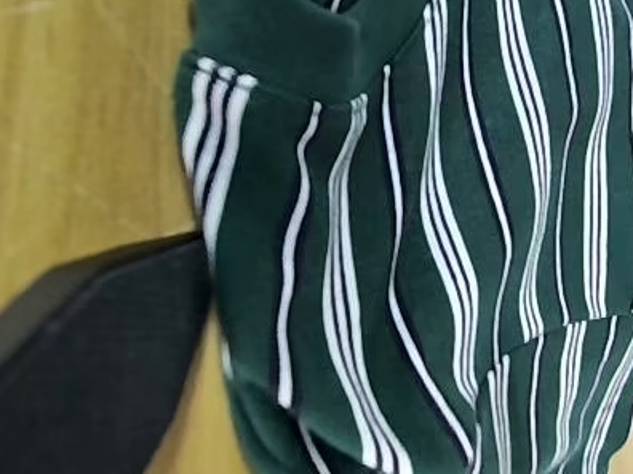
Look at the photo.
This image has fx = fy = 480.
[request] Distance, the surface at (310, 434) to the surface at (232, 27)?
[reply] 0.074 m.
[request] What's the depth of the surface at (221, 355) in this frame?
[reply] 0.089 m.
[request] How far away does the surface at (232, 27) sit from the point where this was shot?
[reply] 0.086 m.
[request] Depth to the surface at (259, 99), please.
[reply] 0.085 m.
[request] For this image, determine the depth of the surface at (87, 139).
[reply] 0.091 m.
